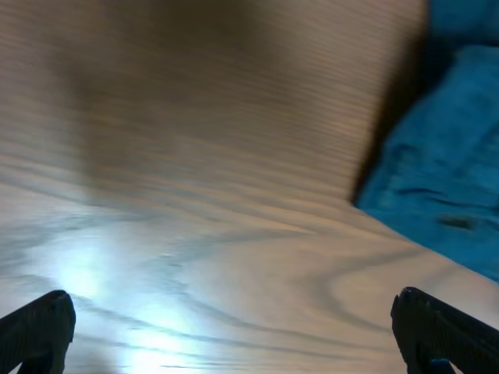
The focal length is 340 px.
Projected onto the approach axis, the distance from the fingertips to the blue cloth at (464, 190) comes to 0.16 m.
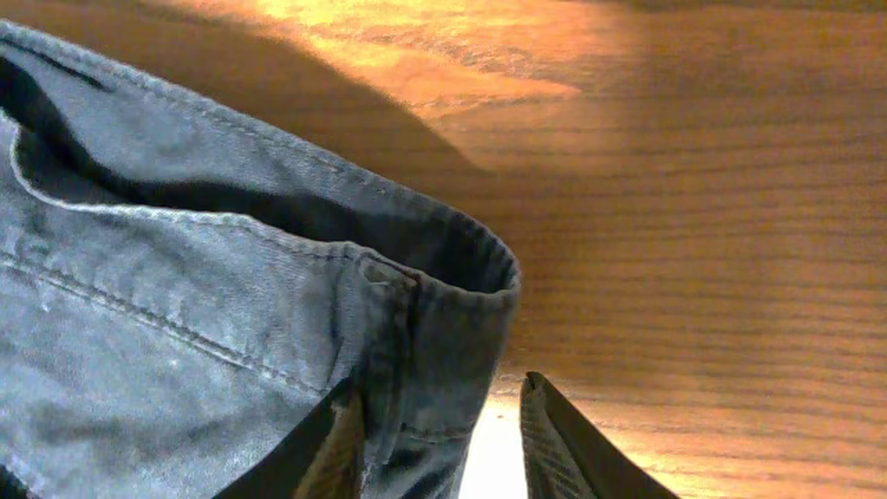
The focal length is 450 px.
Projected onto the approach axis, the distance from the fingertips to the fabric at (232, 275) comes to 0.04 m.
